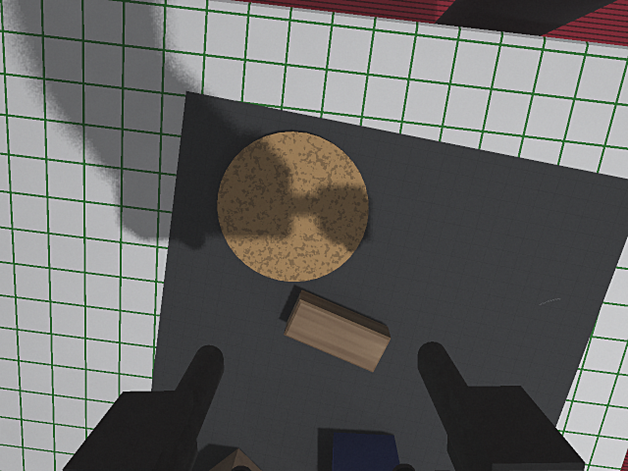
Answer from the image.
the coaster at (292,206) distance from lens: 0.258 m
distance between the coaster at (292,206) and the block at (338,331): 0.079 m
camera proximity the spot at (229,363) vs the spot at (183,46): The spot at (183,46)
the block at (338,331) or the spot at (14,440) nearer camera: The block at (338,331)
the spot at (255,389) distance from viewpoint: 0.292 m
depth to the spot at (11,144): 0.261 m
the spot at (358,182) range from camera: 0.253 m
